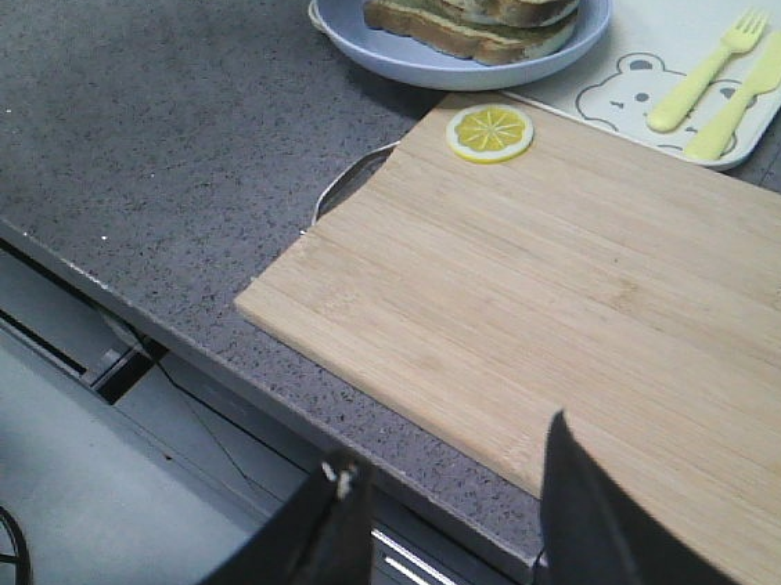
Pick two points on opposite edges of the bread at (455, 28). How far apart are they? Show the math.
Real size ~ 15.6 cm
Edges: (365, 17), (566, 42)
Size in pixels = sqrt((566 - 365)**2 + (42 - 17)**2) = 203 px
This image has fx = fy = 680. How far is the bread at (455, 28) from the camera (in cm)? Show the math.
Distance = focal length * real size / size in pixels = 680 * 15.6 / 203 = 52.3 cm
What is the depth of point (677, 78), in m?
0.507
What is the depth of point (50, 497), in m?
1.249
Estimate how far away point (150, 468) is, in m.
1.269
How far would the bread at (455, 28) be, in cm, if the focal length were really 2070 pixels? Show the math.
Distance = focal length * real size / size in pixels = 2070 * 15.6 / 203 = 159.1 cm
